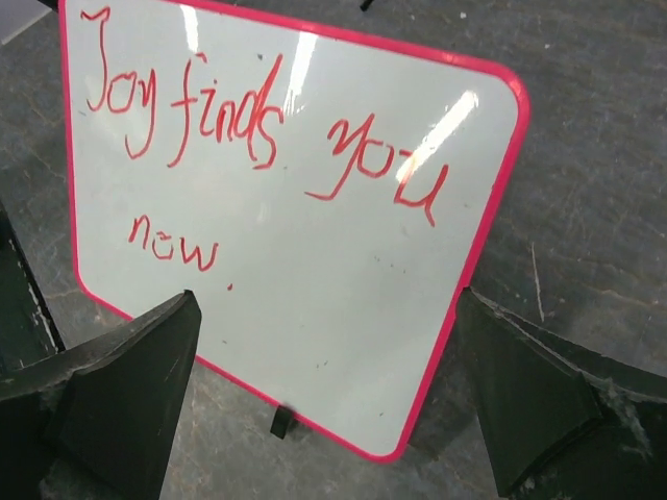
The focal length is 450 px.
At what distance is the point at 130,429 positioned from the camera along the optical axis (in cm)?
9.7

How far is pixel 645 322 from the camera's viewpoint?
35.1 centimetres

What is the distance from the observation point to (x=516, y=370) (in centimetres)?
10.1

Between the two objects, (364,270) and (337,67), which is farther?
(364,270)

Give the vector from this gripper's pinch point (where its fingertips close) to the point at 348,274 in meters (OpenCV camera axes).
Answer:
(0.012, -0.001, 0.144)

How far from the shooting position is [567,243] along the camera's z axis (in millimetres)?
385

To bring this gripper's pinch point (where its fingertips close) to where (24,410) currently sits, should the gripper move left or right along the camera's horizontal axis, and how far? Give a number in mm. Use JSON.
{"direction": "left", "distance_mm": 43}

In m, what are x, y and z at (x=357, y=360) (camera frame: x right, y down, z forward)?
(0.017, 0.077, 0.311)

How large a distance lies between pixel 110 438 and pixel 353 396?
0.822ft

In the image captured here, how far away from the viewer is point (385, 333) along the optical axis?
0.29m

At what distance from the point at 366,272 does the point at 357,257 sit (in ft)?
0.04

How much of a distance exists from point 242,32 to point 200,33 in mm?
33

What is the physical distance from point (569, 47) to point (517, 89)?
0.30 metres

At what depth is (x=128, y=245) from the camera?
1.275ft

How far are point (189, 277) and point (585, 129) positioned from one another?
38.0 centimetres

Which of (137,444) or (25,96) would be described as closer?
(137,444)

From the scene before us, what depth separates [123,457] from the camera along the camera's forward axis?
0.09m

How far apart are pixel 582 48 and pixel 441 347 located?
36.2 centimetres

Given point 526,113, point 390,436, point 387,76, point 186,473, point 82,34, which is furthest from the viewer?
point 186,473

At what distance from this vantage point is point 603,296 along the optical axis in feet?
1.19

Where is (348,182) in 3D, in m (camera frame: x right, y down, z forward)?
(0.009, -0.041, 0.274)

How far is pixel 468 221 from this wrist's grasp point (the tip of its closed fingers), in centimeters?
12.9

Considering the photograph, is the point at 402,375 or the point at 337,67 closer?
the point at 337,67

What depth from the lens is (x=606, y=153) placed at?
1.329ft

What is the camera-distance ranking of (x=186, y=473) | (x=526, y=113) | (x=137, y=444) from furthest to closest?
(x=186, y=473), (x=526, y=113), (x=137, y=444)

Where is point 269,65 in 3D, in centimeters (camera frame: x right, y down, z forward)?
(-3.9, -11.3, 27.6)

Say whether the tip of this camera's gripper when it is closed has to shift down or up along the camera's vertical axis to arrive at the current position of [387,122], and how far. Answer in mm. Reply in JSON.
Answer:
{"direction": "up", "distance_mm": 89}
